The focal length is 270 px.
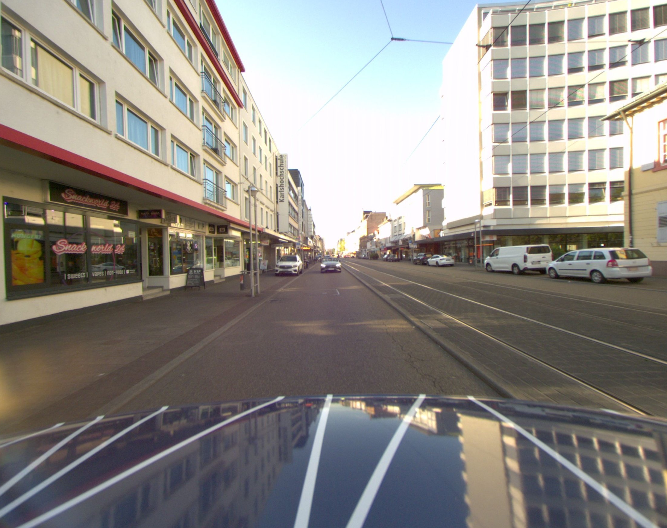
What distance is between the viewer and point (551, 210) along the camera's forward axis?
2755cm

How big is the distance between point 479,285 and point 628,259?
636cm

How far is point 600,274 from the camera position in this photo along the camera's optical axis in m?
12.6

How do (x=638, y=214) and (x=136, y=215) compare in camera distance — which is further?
(x=638, y=214)

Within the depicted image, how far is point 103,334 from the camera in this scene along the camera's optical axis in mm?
6058

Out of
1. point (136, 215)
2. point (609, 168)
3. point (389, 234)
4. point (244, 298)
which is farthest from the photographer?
point (389, 234)

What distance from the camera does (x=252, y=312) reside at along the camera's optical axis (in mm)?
8384

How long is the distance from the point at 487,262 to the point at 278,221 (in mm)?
24038

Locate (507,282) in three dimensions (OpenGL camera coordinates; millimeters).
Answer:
(9495, -1007, -15190)

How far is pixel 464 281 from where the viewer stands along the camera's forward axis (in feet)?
50.0

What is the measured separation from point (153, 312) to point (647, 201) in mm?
23046

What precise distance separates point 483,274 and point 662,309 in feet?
45.0

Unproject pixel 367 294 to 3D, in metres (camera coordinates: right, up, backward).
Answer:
(1.40, -1.26, -11.36)

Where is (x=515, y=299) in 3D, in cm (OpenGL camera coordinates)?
(599, -116, -917)

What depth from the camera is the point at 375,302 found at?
9.59 metres

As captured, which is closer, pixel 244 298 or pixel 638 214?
pixel 244 298

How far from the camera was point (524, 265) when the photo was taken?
1763 cm

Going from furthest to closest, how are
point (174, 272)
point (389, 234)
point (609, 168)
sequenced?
point (389, 234) > point (609, 168) > point (174, 272)

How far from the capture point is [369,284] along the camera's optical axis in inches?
567

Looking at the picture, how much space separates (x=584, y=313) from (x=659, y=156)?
13716mm

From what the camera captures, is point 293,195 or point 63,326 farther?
point 293,195

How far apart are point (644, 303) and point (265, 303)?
1216cm

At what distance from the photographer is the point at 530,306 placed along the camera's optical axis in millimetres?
8030
